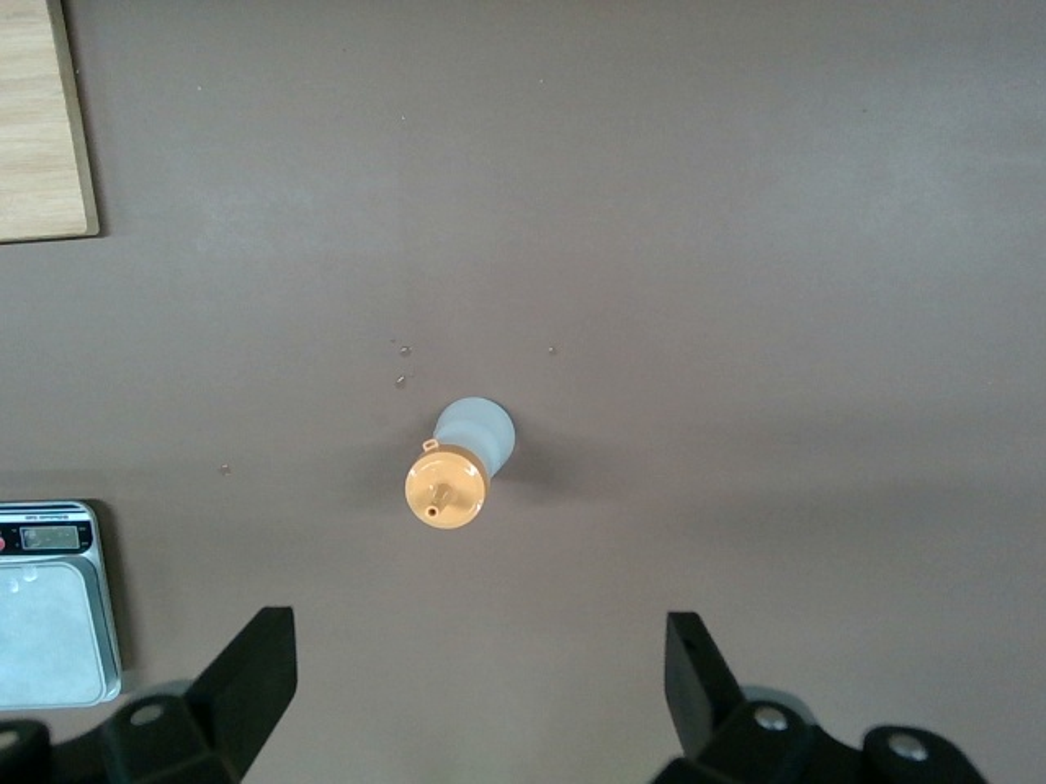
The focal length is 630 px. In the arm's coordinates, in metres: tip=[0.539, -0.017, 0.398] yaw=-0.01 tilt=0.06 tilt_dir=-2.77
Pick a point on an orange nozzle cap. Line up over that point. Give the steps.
Orange nozzle cap: at (455, 467)
Spot straight below the gripper: (537, 398)
Offset right in the picture ≈ -0.048 m
Offset up in the picture ≈ -0.022 m
Picture right, in the arm's axes = (cos(yaw), sin(yaw)) = (cos(-0.01), sin(-0.01)) = (1.000, -0.010)
Picture up, in the arm's axes = (-sin(yaw), cos(yaw)) = (0.010, 1.000)
Move = offset right × picture right + offset up × picture up = -0.048 × (1.000, -0.010) + (-0.022) × (0.010, 1.000) = (-0.048, -0.022) m
Target = tip + move = (0.539, -0.017) + (-0.048, -0.022) = (0.491, -0.039) m
Distance to move = √((-0.048)² + (-0.022)²) = 0.053 m
Lined up before the move (within 0.02 m)? 0.053 ≥ 0.02, so no
